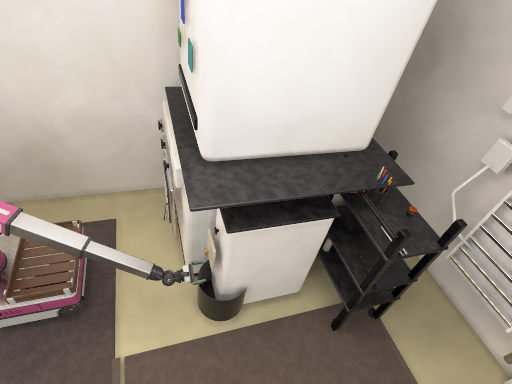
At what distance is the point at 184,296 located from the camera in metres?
2.116

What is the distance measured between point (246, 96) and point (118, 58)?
3.743ft

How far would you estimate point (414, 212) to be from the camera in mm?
1689

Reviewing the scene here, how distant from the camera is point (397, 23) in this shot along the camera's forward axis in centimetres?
130.8

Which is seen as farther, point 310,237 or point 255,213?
point 310,237

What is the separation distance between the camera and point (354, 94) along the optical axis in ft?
4.933

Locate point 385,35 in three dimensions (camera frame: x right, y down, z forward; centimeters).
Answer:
(55.6, -67.2, 133.1)

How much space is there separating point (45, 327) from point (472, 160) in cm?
293.4

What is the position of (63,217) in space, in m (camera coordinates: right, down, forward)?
(-1.516, 0.201, 2.440)

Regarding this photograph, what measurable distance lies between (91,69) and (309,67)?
1454 mm

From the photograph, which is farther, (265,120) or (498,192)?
(498,192)

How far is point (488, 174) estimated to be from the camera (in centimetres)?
203.4

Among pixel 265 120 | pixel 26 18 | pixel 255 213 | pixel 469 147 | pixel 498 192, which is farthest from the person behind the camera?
pixel 469 147

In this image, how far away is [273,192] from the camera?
4.784 feet

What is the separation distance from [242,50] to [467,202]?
1.942 m

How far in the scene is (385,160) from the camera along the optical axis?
1.790 metres

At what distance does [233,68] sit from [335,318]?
5.451ft

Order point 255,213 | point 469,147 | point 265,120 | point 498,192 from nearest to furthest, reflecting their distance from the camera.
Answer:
point 265,120 < point 255,213 < point 498,192 < point 469,147

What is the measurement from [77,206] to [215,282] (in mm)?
1384

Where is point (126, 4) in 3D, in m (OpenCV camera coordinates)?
(-0.749, -1.085, 1.793)

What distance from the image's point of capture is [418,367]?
6.552ft

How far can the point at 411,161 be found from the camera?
8.618 feet

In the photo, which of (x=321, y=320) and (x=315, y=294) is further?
(x=315, y=294)
